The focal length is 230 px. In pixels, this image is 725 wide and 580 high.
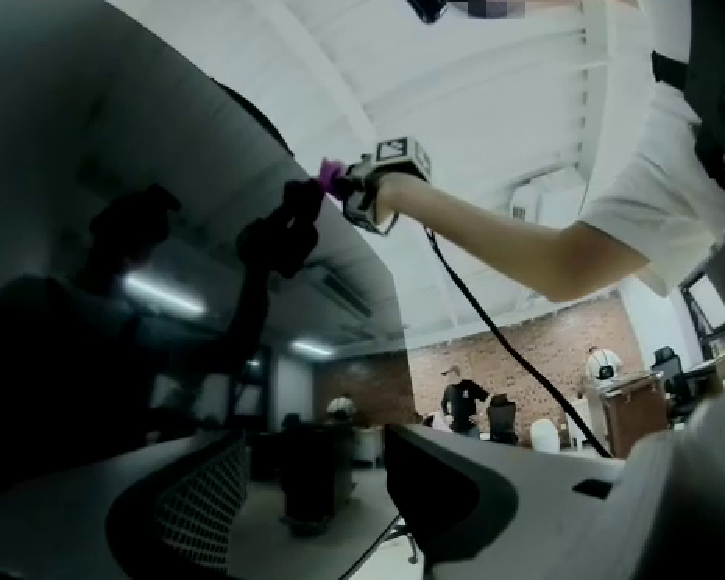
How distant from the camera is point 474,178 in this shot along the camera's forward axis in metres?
2.008

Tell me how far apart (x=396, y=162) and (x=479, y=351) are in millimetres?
4847

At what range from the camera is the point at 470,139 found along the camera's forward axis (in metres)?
1.674

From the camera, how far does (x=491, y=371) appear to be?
4127mm

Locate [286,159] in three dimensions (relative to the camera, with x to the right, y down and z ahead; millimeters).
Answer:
(-128, -236, 381)

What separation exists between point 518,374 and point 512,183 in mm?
3426

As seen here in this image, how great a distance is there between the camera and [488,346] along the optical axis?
171.60 inches

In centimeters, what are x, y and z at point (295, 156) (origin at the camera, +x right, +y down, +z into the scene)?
(-46.7, -100.6, 159.8)

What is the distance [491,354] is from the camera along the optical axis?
4.261 metres

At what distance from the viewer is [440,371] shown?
4.586 meters

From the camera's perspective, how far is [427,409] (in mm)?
4353

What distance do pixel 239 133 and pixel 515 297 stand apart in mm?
4723

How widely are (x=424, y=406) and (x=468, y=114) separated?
4.642 meters

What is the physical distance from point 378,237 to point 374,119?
123.5cm

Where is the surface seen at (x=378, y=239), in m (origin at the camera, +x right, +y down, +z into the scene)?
(0.174, -0.549, 2.557)

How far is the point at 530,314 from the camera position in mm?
4146

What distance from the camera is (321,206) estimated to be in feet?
1.503

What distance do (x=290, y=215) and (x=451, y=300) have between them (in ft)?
12.971
